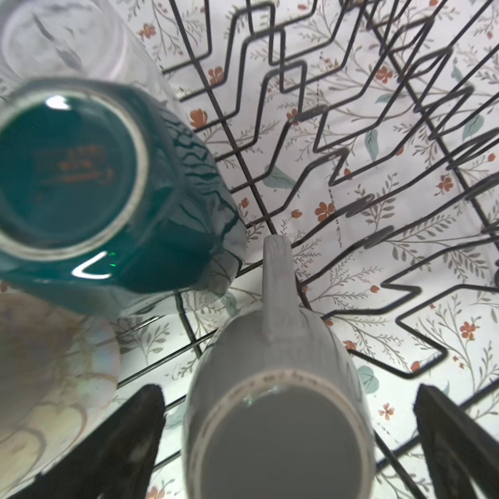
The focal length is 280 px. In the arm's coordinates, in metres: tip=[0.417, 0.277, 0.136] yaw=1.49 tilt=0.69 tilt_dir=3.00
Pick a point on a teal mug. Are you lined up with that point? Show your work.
Teal mug: pixel (67, 185)
Where the gripper would land if lowered straight down: (283, 354)
Offset right in the image ≈ -0.066 m
Offset up in the image ≈ 0.061 m
Image right, in the arm's axes = (cos(yaw), sin(yaw)) = (cos(1.49), sin(1.49)) = (0.081, 0.997)
Image up, in the arm's axes = (-sin(yaw), cos(yaw)) = (-0.997, 0.081)
Move = offset right × image right + offset up × image up = -0.066 × (0.081, 0.997) + 0.061 × (-0.997, 0.081) = (-0.066, -0.061) m
Goal = tip + move = (0.417, 0.277) + (-0.066, -0.061) = (0.351, 0.216) m
Distance to move = √((-0.066)² + (-0.061)²) = 0.090 m
Lined up (within 0.02 m)? 0.090 ≥ 0.02, so no
